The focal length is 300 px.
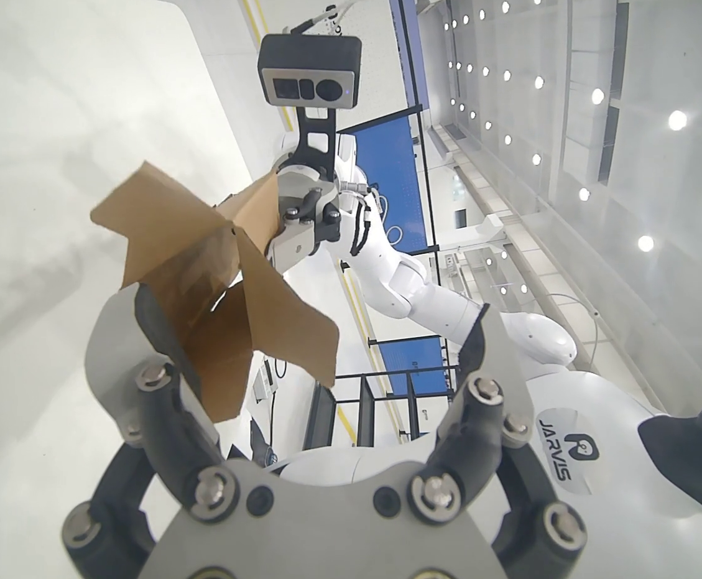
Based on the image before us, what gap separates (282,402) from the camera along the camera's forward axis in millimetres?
1846

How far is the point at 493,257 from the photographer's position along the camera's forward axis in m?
6.164

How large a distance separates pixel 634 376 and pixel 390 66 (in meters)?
5.086

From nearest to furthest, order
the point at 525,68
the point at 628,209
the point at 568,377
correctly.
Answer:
the point at 568,377 < the point at 628,209 < the point at 525,68

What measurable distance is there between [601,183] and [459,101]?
352.9cm

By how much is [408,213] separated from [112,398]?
324.8 cm

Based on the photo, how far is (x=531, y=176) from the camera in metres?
5.486

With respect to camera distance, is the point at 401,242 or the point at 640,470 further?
the point at 401,242

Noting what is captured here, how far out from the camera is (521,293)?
572.1cm

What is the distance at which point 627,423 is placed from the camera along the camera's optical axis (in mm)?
352

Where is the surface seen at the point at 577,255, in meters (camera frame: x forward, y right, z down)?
(4.855, 3.591, -0.533)

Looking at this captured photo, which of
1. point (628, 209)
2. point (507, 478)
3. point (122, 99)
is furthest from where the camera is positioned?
point (628, 209)

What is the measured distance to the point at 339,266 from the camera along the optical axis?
3661 mm

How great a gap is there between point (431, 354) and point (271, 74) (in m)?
4.239

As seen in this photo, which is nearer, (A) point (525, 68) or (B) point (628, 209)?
(B) point (628, 209)

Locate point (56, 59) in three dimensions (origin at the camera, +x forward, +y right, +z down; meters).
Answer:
(0.251, -0.296, -0.234)

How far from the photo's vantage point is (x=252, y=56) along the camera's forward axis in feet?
7.185

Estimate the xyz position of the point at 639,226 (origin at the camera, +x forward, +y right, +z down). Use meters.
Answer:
(3.736, 3.587, -0.780)

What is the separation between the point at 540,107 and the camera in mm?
4805

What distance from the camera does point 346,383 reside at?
286.3 cm

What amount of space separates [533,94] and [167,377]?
21.323ft

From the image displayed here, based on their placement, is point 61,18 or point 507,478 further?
point 61,18

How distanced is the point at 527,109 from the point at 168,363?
6.627 meters
